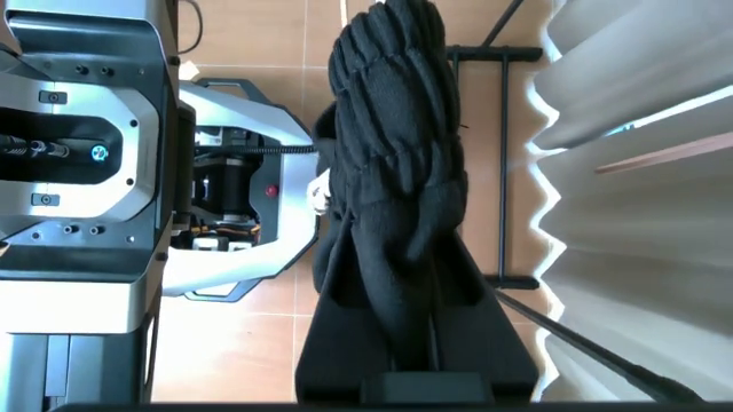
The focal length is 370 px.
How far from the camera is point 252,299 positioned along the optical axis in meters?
1.26

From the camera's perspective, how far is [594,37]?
89.5cm

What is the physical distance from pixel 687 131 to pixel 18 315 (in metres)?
1.00

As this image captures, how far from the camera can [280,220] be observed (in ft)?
3.26

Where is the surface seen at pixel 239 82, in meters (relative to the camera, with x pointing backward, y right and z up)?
(-0.989, -0.333, 0.334)

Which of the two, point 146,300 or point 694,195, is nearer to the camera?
point 146,300

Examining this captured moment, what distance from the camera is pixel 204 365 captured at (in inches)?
49.70

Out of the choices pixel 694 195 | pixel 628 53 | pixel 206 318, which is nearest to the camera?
pixel 694 195

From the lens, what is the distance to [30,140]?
1.229ft

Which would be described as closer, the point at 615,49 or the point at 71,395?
the point at 71,395

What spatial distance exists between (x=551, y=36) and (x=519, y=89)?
173 mm

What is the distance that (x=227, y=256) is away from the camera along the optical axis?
3.286ft

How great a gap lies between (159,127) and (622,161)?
3.085 feet

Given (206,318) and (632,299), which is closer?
(632,299)

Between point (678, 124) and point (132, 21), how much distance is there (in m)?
0.88

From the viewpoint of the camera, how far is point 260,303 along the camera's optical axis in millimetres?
1262

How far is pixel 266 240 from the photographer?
1.02m

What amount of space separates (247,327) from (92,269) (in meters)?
0.96

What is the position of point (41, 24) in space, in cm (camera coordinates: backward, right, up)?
(-36.6, -32.4, 18.4)

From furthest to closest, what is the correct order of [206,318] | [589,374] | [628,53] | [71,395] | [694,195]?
[206,318] > [589,374] > [628,53] > [694,195] > [71,395]

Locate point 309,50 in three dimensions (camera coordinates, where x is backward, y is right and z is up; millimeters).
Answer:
(-1219, -178, 519)

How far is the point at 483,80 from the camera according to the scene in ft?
3.86

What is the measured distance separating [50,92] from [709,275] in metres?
0.98
